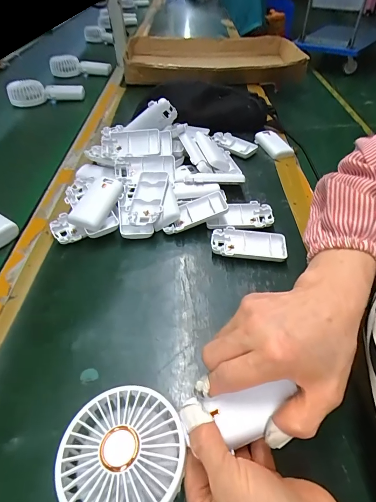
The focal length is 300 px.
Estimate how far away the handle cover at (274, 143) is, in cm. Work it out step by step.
Edge pixels: (259, 131), (287, 157)
Real size ≈ 7.2 cm
Apparent size = √((287 − 259)² + (157 − 131)²) = 38 px
Distance from the camera = focal length × real size ÷ apparent size = 300 × 7.2 ÷ 38 = 56.8 cm
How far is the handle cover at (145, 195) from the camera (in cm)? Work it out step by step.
Edge pixels: (153, 172), (140, 226)
Real size ≈ 7.8 cm
Apparent size = √((153 − 140)² + (226 − 172)²) = 56 px
Distance from the camera = focal length × real size ÷ apparent size = 300 × 7.8 ÷ 56 = 41.8 cm
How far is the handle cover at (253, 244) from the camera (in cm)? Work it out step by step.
Edge pixels: (210, 240), (287, 247)
Real size ≈ 9.9 cm
Apparent size = √((287 − 210)² + (247 − 240)²) = 77 px
Distance from the camera = focal length × real size ÷ apparent size = 300 × 9.9 ÷ 77 = 38.6 cm
